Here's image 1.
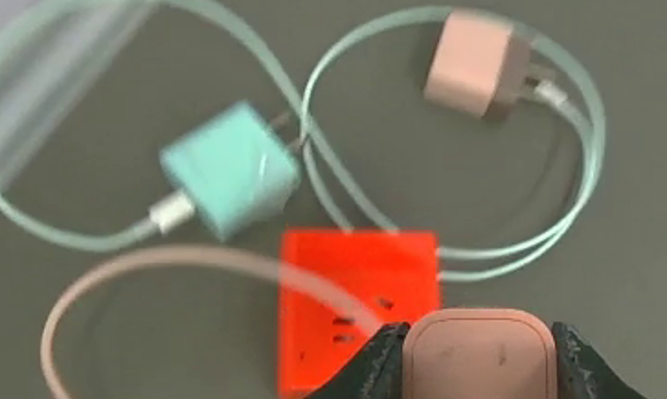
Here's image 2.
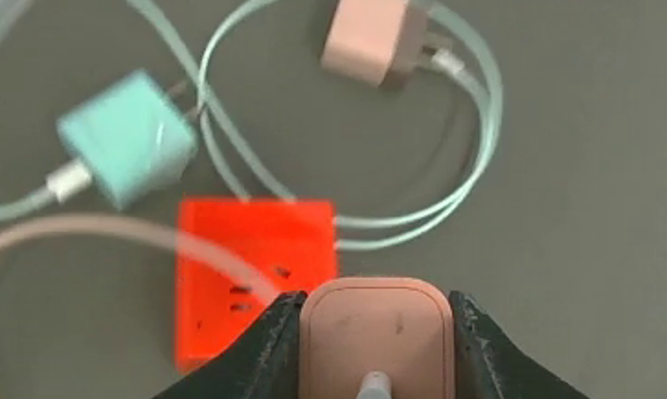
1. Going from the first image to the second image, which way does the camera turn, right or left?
right
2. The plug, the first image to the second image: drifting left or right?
left
